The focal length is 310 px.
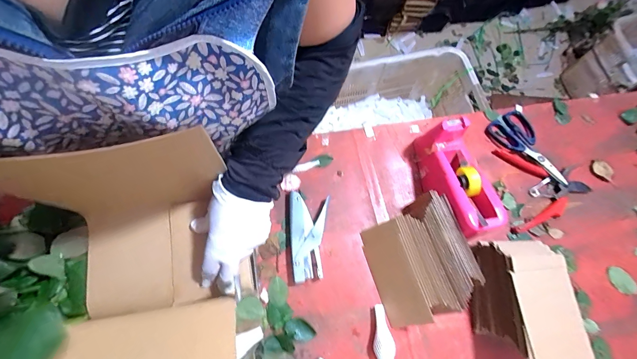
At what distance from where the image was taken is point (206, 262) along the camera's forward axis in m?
0.386

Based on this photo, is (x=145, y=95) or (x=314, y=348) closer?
(x=145, y=95)

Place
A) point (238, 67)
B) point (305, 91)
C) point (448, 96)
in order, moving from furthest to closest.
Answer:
point (448, 96), point (305, 91), point (238, 67)

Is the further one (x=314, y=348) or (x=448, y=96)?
(x=448, y=96)

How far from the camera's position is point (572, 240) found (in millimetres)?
550

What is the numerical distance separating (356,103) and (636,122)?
0.898 metres

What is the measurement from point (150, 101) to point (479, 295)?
1.750ft

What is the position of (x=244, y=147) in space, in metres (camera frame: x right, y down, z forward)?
(-0.089, -0.038, 0.371)

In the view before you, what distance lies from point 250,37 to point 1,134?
200 mm

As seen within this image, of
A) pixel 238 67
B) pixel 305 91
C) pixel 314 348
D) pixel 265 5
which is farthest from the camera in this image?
pixel 314 348

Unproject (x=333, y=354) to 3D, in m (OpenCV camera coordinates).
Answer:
(0.024, 0.278, 0.489)

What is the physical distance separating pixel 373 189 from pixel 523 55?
1617 mm

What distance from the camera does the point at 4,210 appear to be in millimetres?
497

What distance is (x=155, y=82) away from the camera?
225 millimetres

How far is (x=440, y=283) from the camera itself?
467 millimetres

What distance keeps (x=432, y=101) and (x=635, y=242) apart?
3.251 feet

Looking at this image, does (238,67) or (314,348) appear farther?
(314,348)

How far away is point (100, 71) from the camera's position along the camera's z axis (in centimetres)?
20.4

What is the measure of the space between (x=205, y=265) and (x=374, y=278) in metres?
0.279

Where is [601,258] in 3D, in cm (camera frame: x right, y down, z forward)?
(50.4, 14.1, 54.8)

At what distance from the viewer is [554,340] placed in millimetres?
428

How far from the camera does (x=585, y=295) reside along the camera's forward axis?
1.707ft

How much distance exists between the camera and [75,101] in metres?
0.236
